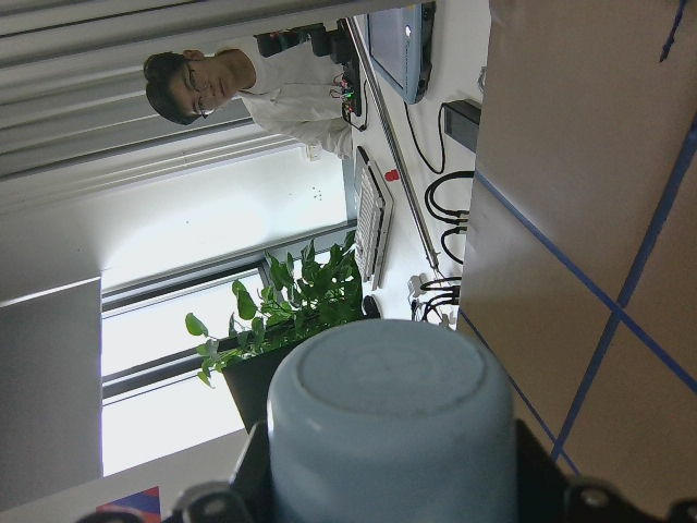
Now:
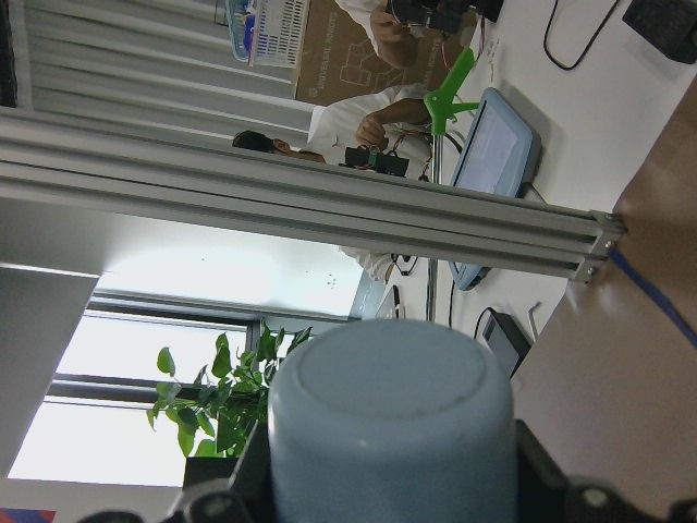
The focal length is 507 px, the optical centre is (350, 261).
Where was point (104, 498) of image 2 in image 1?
[193, 460]
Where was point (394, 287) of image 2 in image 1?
[359, 147]
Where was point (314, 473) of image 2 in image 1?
moved
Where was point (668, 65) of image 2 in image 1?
out of view
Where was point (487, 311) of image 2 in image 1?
[442, 108]
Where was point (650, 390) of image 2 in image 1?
[598, 55]
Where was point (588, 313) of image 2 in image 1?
[517, 21]
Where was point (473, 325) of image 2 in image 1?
[436, 133]
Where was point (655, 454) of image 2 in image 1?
[622, 117]
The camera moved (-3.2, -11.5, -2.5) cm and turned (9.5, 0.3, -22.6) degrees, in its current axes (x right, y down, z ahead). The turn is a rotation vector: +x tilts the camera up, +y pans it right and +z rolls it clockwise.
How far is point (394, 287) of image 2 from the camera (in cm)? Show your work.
Match in image 1: (359, 147)
Lens distortion: small
Without the rotation = (359, 147) rotated by (-9.5, -0.3, 22.6) degrees = (382, 242)
Shift in y = 242 - 287 = -45 px
Pixels from centre = 242 - 261 = -19 px
Depth = (focal length * move down - pixels from centre * move ahead) / shift = (507 * (-11.5) - (-19) * (-2.5)) / (-45) = (-5830.5 - 47.5) / (-45) = -5878 / (-45) = 130.6 cm
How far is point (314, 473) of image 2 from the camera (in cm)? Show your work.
Match in image 1: it moved, so can't triangulate
Depth by eye ~ 10.2 cm
